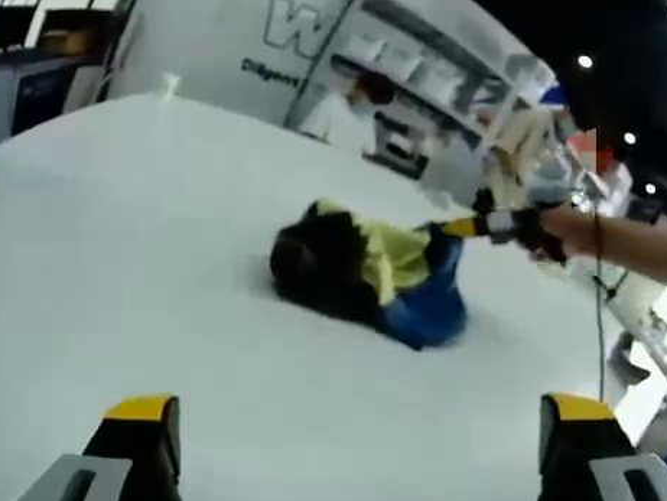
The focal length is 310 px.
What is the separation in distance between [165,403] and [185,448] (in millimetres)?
71

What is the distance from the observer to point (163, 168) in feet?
1.32

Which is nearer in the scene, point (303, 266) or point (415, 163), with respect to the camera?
point (303, 266)

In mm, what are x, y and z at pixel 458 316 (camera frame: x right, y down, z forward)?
(147, 78, 338)

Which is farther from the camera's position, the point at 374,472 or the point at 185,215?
the point at 185,215

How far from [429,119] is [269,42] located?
5.665 feet

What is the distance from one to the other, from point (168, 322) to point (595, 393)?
25.85 inches

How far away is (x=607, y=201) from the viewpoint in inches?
128.42

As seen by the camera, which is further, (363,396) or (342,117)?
(342,117)

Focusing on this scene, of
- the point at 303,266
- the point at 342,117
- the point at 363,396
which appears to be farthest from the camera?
the point at 342,117

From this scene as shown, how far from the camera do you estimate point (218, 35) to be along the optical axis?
1980mm

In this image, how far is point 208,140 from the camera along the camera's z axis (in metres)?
0.59

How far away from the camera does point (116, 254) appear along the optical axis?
0.743 ft

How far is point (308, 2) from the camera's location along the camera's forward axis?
200.5 cm

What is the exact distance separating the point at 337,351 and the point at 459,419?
0.424 ft

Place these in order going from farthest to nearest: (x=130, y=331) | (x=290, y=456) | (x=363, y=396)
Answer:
(x=363, y=396), (x=130, y=331), (x=290, y=456)

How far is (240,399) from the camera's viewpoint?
0.580ft

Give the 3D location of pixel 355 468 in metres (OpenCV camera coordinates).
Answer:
(0.012, 0.139, 0.162)

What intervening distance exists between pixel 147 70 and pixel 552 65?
4.18 metres

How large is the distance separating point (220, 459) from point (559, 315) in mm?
834

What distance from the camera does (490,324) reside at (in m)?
0.42

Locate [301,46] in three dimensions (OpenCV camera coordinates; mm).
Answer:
(-317, -1765, 2246)

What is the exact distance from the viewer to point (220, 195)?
1.325ft
